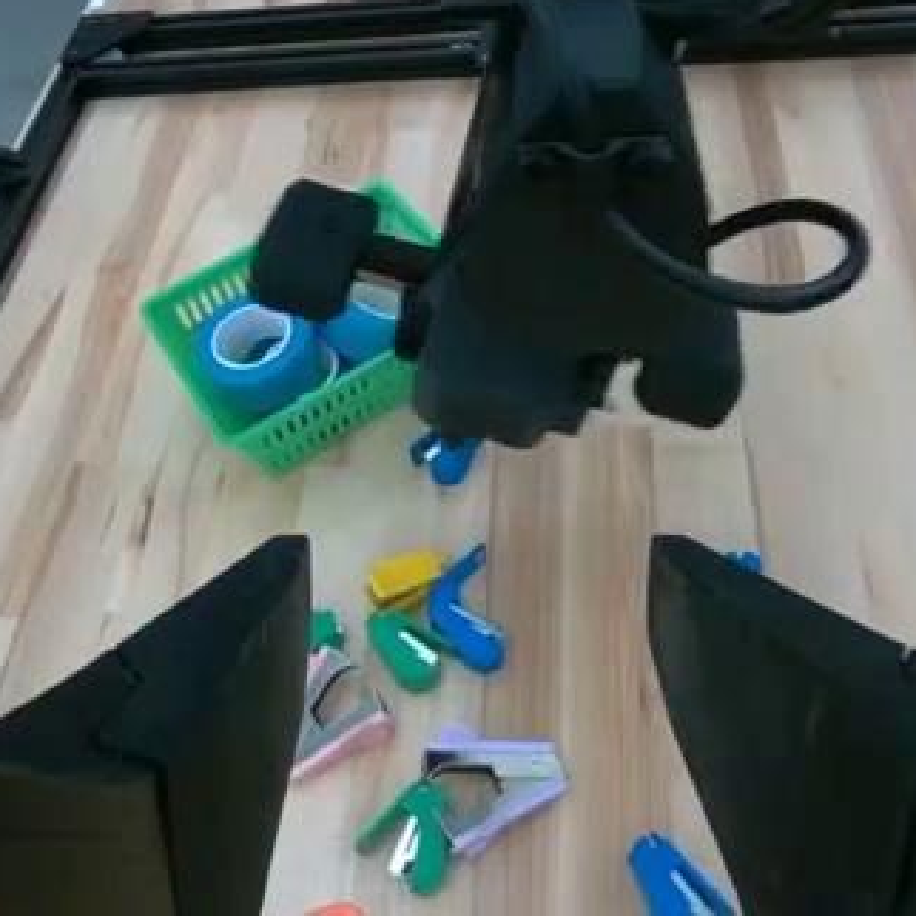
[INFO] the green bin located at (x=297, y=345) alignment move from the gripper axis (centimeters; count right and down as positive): [-6.3, 7.1]
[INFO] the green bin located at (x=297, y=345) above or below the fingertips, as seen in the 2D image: above
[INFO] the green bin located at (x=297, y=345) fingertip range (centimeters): 36.1
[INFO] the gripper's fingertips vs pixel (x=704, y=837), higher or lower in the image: higher
